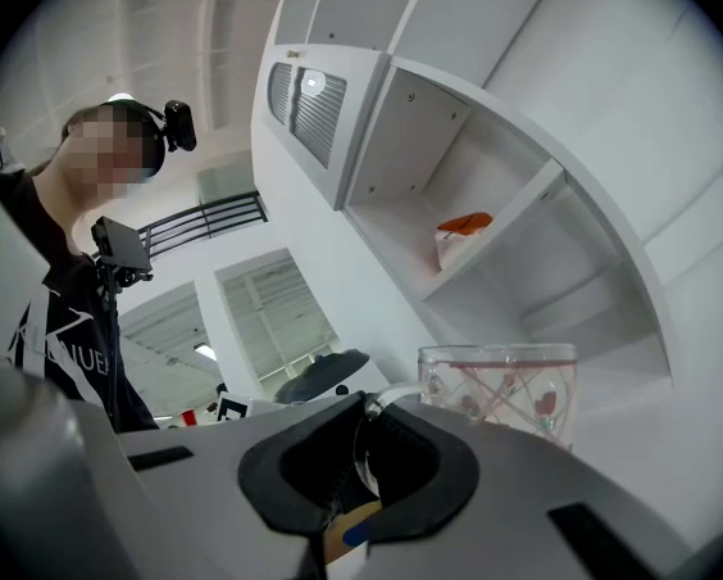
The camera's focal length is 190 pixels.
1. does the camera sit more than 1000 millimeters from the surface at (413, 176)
No
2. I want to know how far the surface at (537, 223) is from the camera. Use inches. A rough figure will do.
Looks like 12 inches.
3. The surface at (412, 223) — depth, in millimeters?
It's 416 millimeters away.
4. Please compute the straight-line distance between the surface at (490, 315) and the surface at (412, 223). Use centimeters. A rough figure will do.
That's roughly 26 centimeters.
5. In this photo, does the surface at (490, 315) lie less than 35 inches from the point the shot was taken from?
Yes
